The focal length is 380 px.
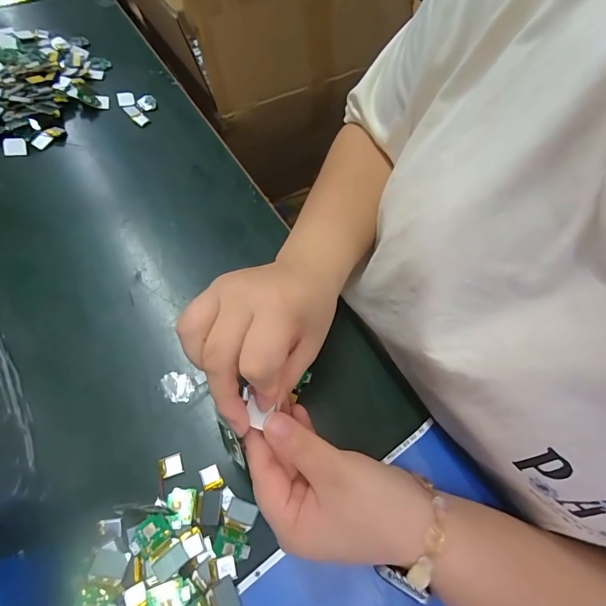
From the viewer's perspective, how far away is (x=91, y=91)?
47.2cm

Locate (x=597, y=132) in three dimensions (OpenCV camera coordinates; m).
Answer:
(0.139, -0.080, 0.178)

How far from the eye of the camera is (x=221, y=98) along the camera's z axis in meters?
0.512

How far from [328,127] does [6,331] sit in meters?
0.569

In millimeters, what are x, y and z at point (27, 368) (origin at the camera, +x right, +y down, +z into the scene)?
(-235, 55, 322)

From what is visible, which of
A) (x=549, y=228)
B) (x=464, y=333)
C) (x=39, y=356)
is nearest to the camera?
(x=549, y=228)

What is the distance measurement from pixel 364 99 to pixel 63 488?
1.329ft

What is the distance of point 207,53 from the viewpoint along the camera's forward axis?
466mm

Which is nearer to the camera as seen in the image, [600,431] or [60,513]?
[600,431]

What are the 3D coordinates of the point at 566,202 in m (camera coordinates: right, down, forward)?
(0.134, -0.051, 0.192)

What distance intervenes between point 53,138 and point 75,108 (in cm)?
5.9

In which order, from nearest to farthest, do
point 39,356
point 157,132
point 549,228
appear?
point 549,228
point 39,356
point 157,132

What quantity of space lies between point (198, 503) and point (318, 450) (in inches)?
4.62

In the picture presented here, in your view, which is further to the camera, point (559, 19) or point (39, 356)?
point (39, 356)

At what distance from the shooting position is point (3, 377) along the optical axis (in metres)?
0.283

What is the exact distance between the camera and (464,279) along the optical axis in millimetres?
223

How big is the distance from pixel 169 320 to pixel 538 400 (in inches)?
11.65

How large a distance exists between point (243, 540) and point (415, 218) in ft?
0.828

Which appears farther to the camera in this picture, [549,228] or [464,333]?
[464,333]

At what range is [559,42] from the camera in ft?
0.613

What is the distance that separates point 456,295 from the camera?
22.7 centimetres

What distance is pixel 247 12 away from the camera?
0.476 meters

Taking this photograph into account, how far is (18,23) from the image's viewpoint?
0.521 m
